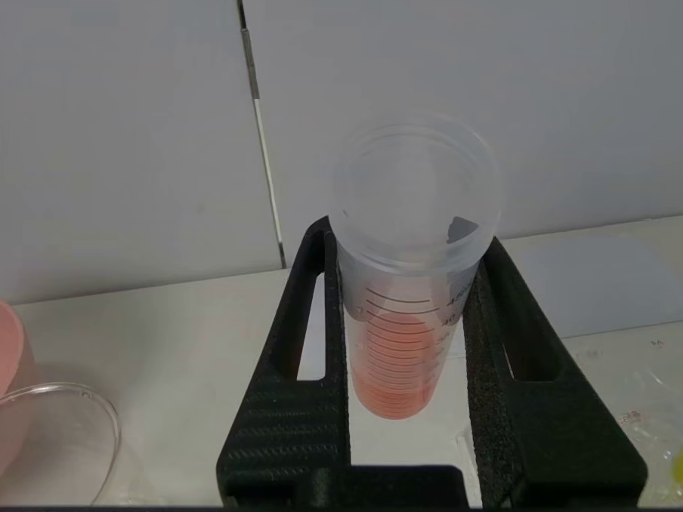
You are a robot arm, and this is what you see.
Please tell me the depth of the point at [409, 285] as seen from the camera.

9.9 cm

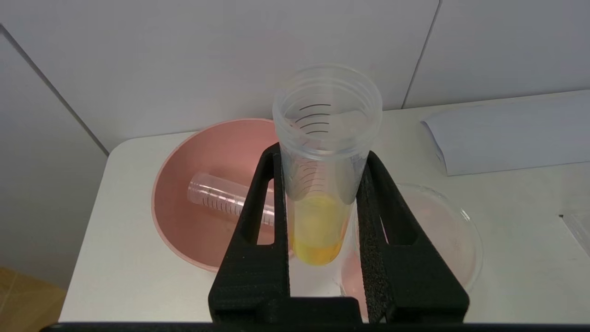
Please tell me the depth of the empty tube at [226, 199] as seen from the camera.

27.3 cm

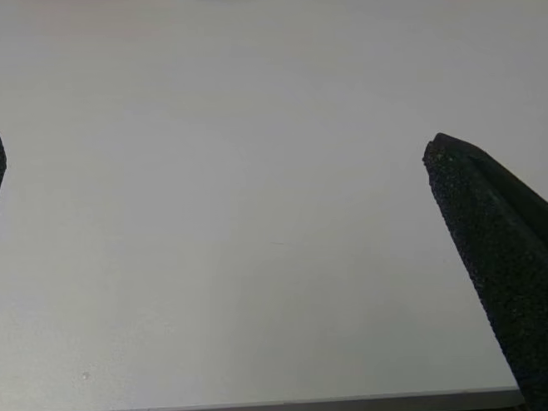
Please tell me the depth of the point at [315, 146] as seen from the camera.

31.7 cm

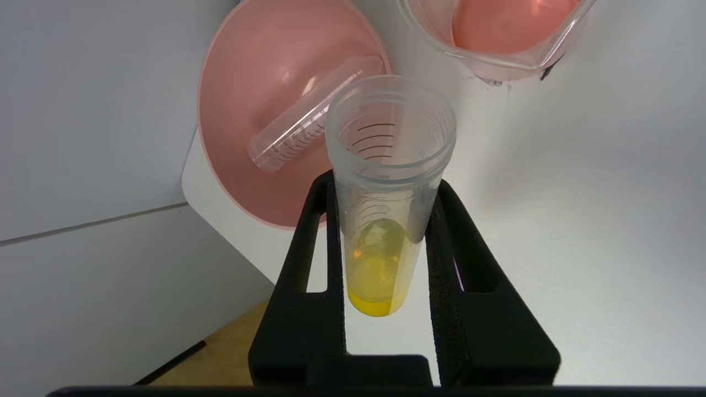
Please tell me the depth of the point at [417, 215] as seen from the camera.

10.4 cm

